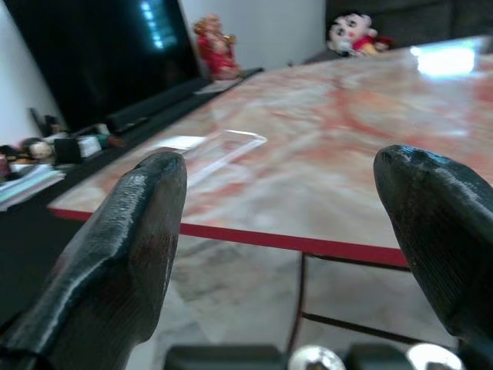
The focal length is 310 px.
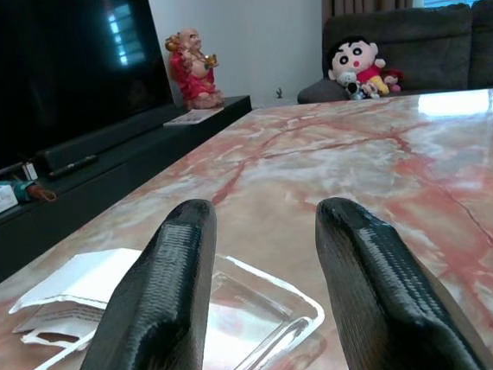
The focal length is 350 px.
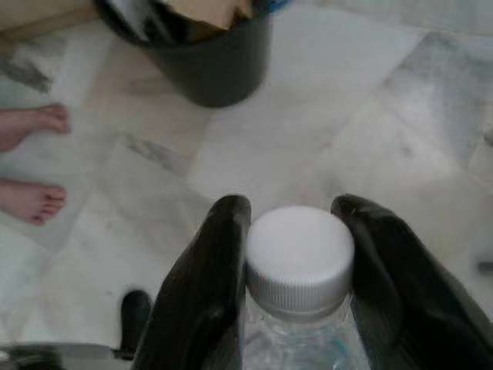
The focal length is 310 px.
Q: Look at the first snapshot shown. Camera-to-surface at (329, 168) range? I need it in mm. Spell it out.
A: Three hundred seventy-seven millimetres.
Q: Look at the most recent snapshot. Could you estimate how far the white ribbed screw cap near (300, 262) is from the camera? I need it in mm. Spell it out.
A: Seventy-one millimetres.
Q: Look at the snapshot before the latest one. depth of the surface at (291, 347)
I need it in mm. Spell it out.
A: Two hundred seven millimetres.
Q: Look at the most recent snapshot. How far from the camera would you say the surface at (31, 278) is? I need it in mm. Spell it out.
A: Seven hundred twenty-three millimetres.
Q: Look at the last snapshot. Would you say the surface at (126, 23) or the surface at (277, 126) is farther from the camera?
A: The surface at (277, 126).
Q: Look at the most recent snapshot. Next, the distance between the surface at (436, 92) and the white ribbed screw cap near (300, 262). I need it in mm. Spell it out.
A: Seven hundred fifty-six millimetres.
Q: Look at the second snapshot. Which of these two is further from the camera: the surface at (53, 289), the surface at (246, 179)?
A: The surface at (246, 179).
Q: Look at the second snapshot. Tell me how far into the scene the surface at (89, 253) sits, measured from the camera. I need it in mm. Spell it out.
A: Three hundred forty-one millimetres.
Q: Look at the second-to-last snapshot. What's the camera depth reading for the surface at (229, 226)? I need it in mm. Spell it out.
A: Three hundred sixty-three millimetres.
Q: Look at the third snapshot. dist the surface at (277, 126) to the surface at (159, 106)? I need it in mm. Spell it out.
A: Two hundred ninety-eight millimetres.
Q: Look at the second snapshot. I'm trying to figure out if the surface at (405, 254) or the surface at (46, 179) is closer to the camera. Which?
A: The surface at (405, 254).
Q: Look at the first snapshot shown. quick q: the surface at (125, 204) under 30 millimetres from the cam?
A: No.
